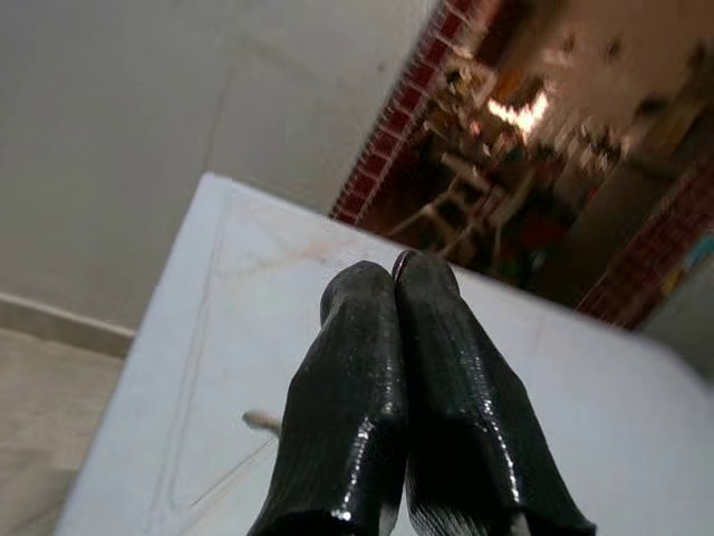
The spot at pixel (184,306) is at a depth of 10.3 inches.
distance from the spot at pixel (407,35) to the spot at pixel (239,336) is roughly 32.4 inches
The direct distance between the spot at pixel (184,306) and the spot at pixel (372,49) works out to 31.2 inches.
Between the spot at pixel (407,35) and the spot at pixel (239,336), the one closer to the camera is the spot at pixel (239,336).
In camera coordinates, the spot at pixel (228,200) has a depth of 16.8 inches.
